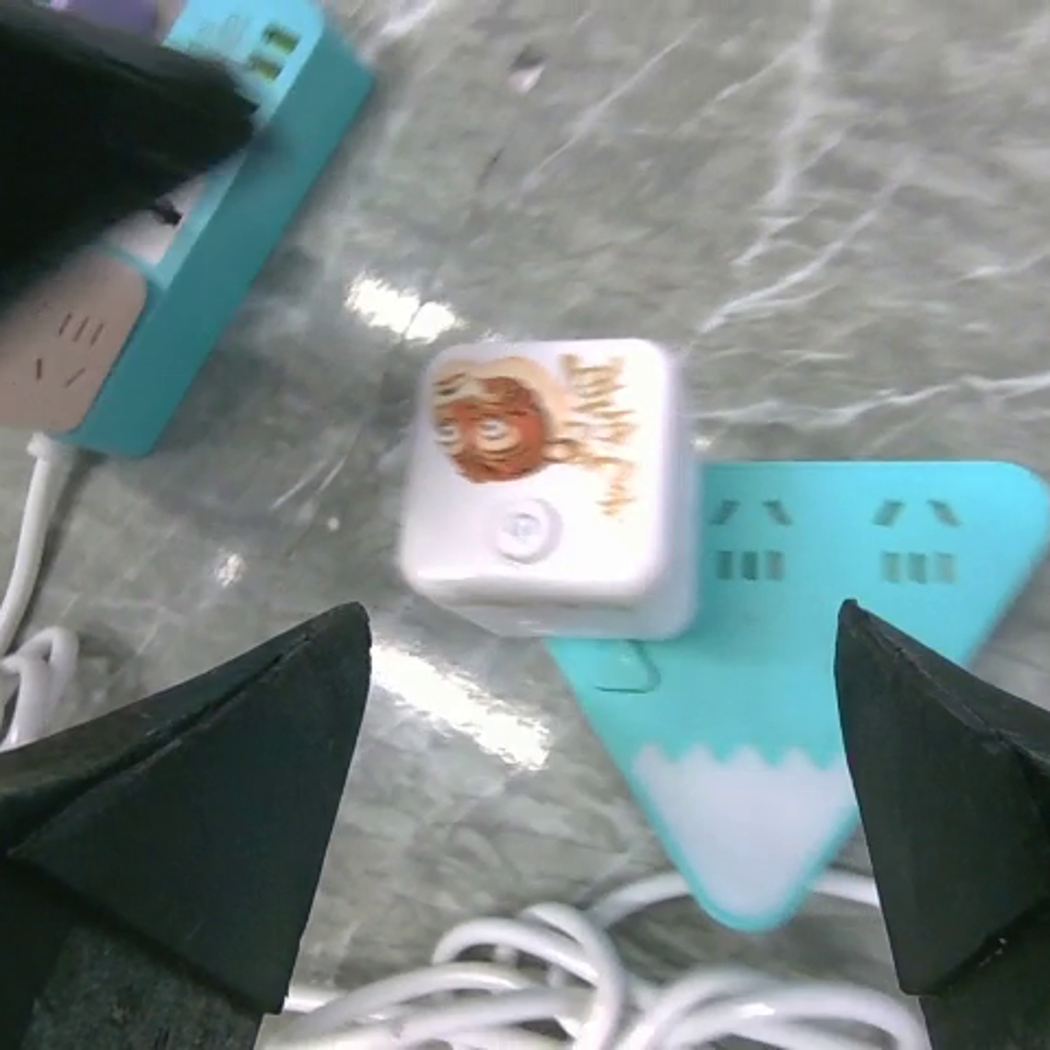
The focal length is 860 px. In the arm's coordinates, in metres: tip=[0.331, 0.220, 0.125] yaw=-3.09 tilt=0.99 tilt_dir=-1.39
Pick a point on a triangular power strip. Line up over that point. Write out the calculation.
Triangular power strip: pixel (714, 720)
Spot straight below the gripper: (632, 624)
Offset right in the picture ≈ 0.013 m
Offset up in the picture ≈ -0.024 m
Picture right, in the arm's axes = (cos(yaw), sin(yaw)) = (cos(-3.09), sin(-3.09)) = (-0.999, -0.052)
Picture up, in the arm's axes = (-sin(yaw), cos(yaw)) = (0.052, -0.999)
Move = offset right × picture right + offset up × picture up = 0.013 × (-0.999, -0.052) + (-0.024) × (0.052, -0.999) = (-0.014, 0.023) m
New position = tip + move = (0.331, 0.220) + (-0.014, 0.023) = (0.317, 0.243) m
Length of the move = √((-0.014)² + 0.023²) = 0.027 m
Lined up to begin with (within 0.02 m)? 0.027 ≥ 0.02, so no
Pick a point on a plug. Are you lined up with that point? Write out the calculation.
Plug: pixel (550, 504)
Spot straight below the gripper: (632, 624)
Offset right in the picture ≈ -0.014 m
Offset up in the picture ≈ 0.024 m
Picture right, in the arm's axes = (cos(yaw), sin(yaw)) = (cos(-3.09), sin(-3.09)) = (-0.999, -0.052)
Picture up, in the arm's axes = (-sin(yaw), cos(yaw)) = (0.052, -0.999)
Move = offset right × picture right + offset up × picture up = -0.014 × (-0.999, -0.052) + 0.024 × (0.052, -0.999) = (0.015, -0.023) m
New position = tip + move = (0.331, 0.220) + (0.015, -0.023) = (0.346, 0.197) m
Length of the move = √(0.015² + (-0.023)²) = 0.027 m
Lined up (within 0.02 m)? 0.027 ≥ 0.02, so no
